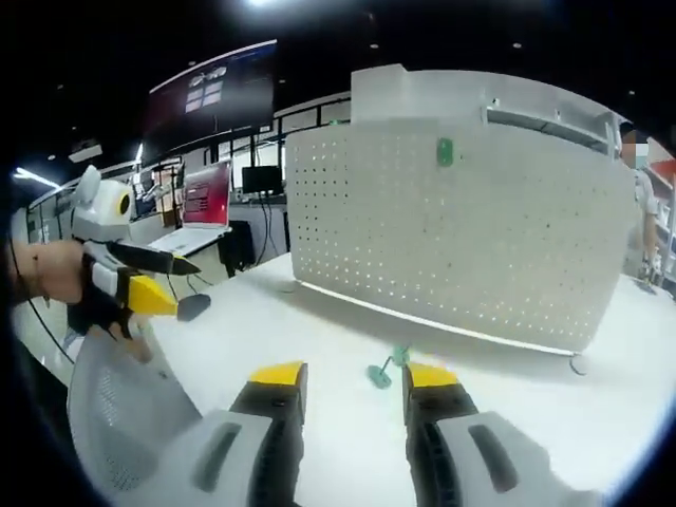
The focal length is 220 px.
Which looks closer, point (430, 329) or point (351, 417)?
point (351, 417)

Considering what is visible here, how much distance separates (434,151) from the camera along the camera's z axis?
0.303 meters

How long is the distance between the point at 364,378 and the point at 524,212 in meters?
0.345

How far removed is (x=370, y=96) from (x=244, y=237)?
96.90 inches

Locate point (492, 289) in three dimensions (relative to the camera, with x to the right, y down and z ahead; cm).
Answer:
(23.7, 5.2, 32.2)

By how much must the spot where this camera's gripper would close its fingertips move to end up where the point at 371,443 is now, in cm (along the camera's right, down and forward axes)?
(1.1, 15.9, 6.7)

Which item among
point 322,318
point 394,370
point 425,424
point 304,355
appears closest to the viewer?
point 425,424

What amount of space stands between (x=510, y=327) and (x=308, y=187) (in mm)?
490

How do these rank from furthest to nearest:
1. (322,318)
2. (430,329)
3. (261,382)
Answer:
(322,318) > (430,329) > (261,382)

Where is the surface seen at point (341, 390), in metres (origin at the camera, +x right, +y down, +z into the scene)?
(-0.014, 0.183, 0.275)

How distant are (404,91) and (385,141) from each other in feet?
9.144

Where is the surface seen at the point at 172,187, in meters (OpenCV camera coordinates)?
(-3.209, -1.289, 2.899)

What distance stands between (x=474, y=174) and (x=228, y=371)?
0.489 metres

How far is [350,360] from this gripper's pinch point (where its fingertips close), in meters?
0.230

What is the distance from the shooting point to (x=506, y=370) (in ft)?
0.892

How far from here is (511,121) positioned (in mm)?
1553

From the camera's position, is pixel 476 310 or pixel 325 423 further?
pixel 476 310

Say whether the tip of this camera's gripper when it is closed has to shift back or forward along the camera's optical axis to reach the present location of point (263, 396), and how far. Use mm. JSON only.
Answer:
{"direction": "back", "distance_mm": 62}

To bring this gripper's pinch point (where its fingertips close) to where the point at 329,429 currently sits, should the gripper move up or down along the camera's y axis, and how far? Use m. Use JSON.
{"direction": "down", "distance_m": 0.152}

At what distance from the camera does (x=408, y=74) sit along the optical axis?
213.6cm

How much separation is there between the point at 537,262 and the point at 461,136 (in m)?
0.230

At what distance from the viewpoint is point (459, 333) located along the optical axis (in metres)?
0.377

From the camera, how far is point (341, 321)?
0.428 metres

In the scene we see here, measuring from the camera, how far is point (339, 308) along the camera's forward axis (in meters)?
0.471

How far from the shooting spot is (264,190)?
2.798 m

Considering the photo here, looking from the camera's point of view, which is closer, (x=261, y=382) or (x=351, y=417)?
(x=261, y=382)

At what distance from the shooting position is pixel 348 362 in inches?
12.85
